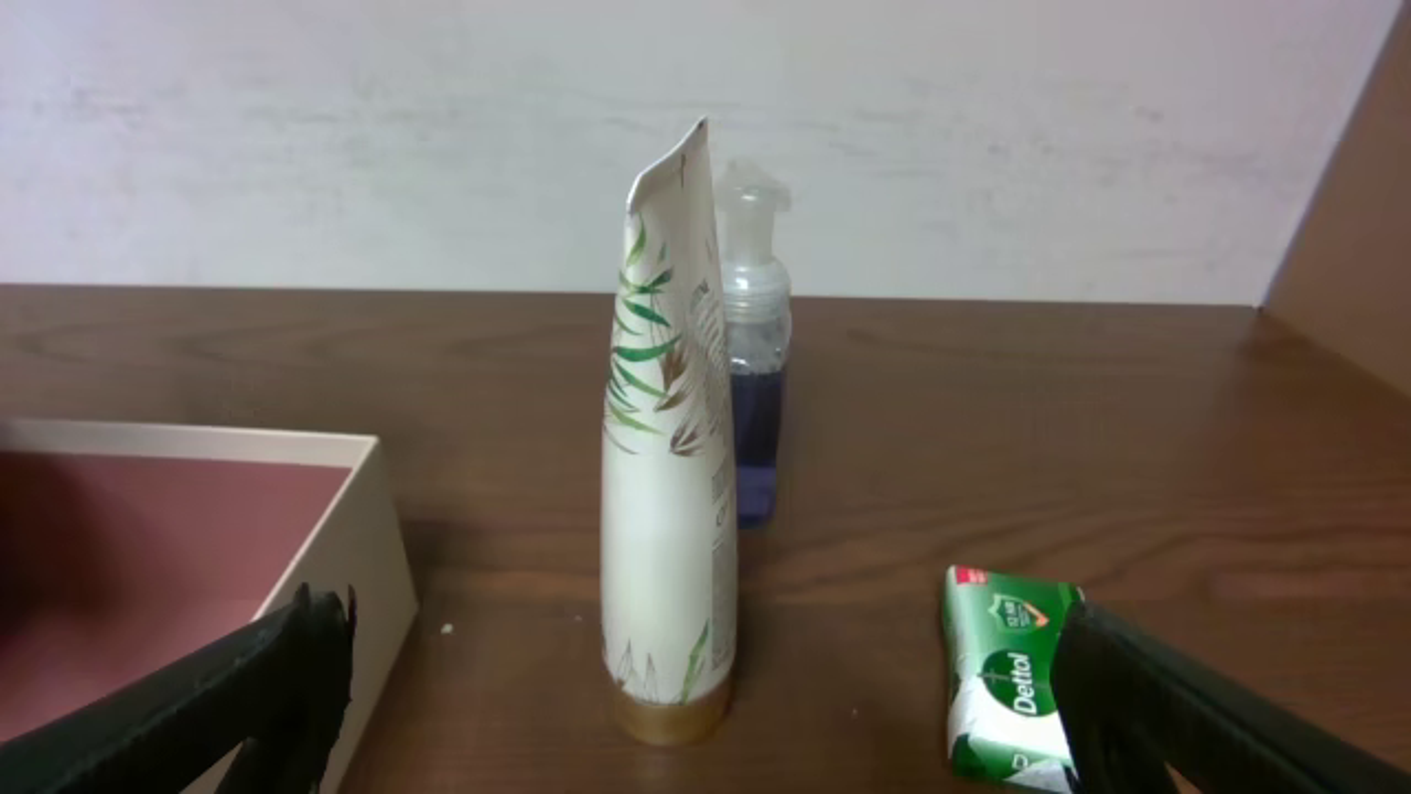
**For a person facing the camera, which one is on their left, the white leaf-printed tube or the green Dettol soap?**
the green Dettol soap

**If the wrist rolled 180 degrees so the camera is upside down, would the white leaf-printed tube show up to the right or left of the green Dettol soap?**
right

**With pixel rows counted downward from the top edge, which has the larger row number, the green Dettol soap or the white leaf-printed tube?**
the green Dettol soap

